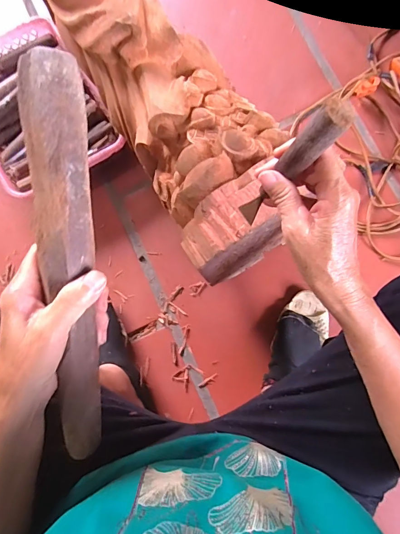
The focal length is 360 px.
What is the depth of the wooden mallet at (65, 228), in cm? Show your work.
Edge pixels: (43, 45), (94, 452)
Real span ≈ 32.8 cm
Apparent span = √((94 - 43)² + (452 - 45)²) = 410 px
Depth = focal length × real span / apparent span = 360 × 32.8 / 410 = 28.8 cm
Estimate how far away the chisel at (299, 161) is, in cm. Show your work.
Edge pixels: (349, 101), (239, 211)
Real span ≈ 13.2 cm
Apparent span = √((349 - 239)² + (211 - 101)²) = 156 px
Depth = focal length × real span / apparent span = 360 × 13.2 / 156 = 30.5 cm
